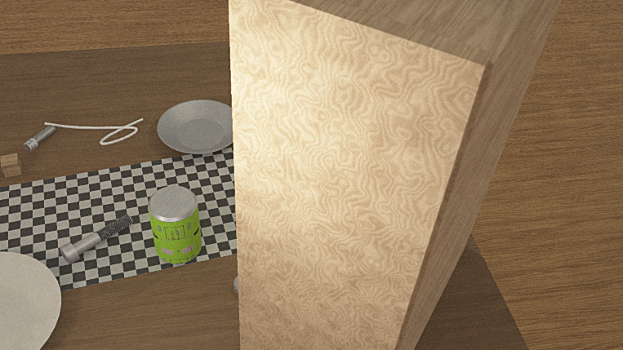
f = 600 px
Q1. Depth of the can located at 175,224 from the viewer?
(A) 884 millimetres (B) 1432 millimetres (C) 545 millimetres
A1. (A) 884 millimetres

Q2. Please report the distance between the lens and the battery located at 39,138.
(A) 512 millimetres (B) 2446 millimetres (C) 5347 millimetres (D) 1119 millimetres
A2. (D) 1119 millimetres

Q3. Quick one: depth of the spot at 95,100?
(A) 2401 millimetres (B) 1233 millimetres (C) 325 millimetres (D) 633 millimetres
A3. (B) 1233 millimetres

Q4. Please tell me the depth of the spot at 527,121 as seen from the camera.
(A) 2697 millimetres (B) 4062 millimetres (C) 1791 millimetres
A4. (A) 2697 millimetres

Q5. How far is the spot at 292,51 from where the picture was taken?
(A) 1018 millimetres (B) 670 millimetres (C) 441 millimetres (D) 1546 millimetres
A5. (C) 441 millimetres

